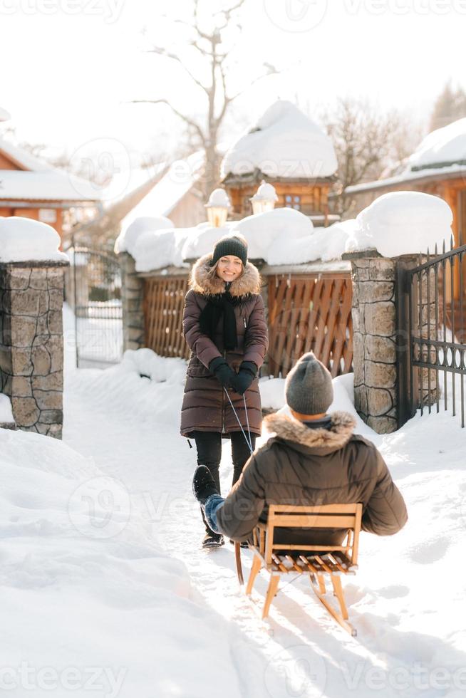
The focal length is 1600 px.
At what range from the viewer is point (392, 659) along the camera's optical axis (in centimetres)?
605

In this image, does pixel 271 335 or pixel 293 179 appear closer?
pixel 271 335

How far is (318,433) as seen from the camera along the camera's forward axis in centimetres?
577

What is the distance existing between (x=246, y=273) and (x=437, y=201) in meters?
3.82

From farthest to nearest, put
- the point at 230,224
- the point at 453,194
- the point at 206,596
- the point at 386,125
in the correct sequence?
the point at 386,125 > the point at 453,194 > the point at 230,224 > the point at 206,596

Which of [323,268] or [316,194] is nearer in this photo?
[323,268]

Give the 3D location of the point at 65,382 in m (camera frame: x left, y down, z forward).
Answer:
(2.55, 0.50, 24.30)

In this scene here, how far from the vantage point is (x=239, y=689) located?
5.46 metres

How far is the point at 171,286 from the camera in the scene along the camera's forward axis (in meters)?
21.4

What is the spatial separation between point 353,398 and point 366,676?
713 cm

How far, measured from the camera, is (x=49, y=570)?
21.2 ft

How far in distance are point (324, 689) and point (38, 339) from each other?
8.69m

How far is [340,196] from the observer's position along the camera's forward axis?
4378cm

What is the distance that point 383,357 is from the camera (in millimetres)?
12008

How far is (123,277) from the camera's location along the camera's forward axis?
23.6 metres

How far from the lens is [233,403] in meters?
8.56

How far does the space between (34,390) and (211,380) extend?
577 cm

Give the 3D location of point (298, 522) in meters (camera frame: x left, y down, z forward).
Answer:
(-0.25, 0.66, 6.09)

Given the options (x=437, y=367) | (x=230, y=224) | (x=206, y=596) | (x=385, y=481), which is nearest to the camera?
(x=385, y=481)

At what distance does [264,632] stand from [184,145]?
60.0 metres

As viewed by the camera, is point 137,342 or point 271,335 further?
point 137,342

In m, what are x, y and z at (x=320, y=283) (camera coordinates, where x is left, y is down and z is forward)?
(-0.84, -0.63, 15.20)

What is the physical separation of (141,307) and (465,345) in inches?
512
